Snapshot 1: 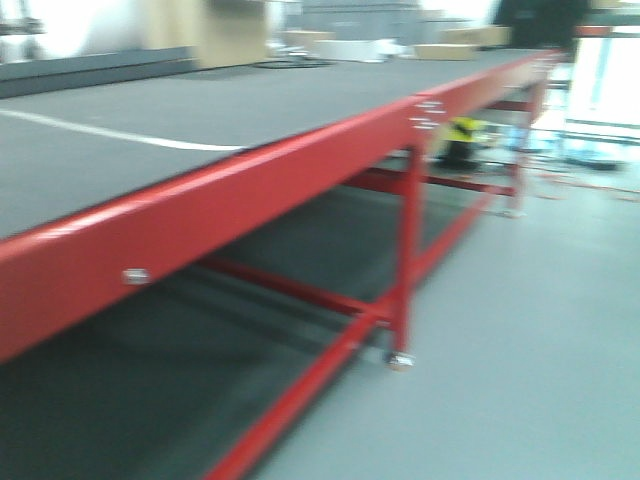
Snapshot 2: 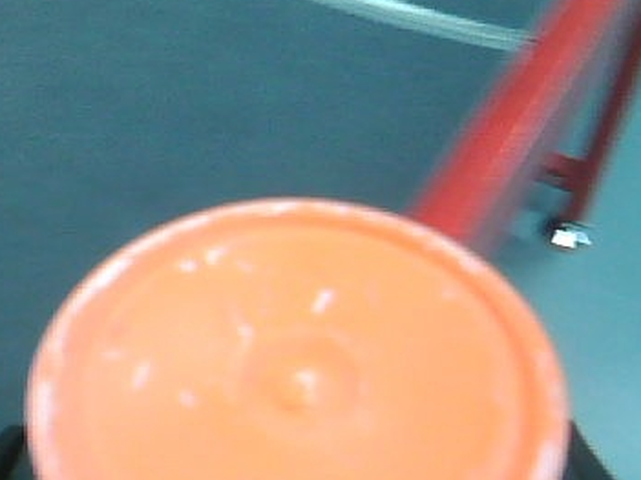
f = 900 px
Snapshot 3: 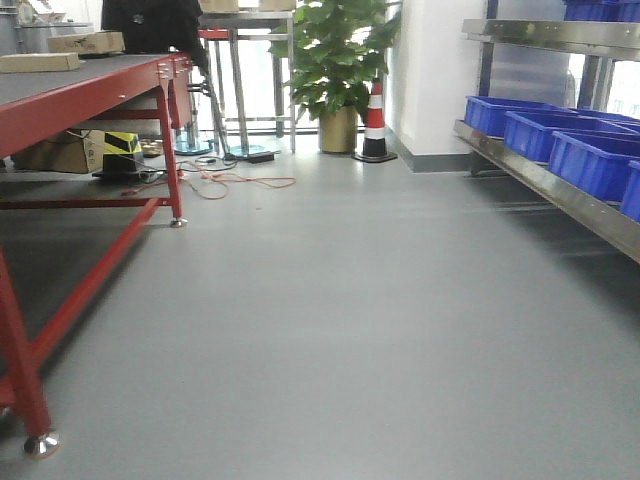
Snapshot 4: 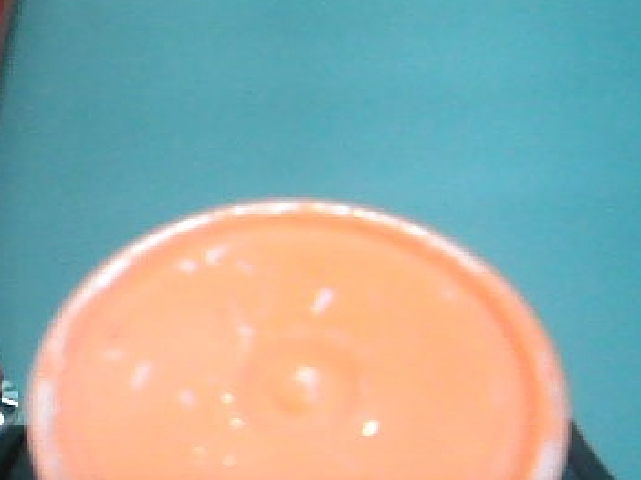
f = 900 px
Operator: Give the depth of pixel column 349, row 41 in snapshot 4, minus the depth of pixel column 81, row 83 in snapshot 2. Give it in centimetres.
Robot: 129.6 cm
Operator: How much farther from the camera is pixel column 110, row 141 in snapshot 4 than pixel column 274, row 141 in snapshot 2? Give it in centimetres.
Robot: 110.9 cm
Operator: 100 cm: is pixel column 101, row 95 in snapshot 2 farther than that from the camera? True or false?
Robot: false
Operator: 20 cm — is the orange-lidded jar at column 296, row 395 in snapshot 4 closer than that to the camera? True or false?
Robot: true
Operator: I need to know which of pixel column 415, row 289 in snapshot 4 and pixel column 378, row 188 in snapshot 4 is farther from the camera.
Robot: pixel column 378, row 188 in snapshot 4
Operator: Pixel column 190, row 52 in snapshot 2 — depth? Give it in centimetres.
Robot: roughly 61.0 cm
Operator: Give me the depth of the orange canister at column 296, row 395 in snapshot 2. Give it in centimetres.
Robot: roughly 8.5 cm
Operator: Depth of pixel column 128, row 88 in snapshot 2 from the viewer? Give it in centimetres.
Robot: roughly 57.7 cm
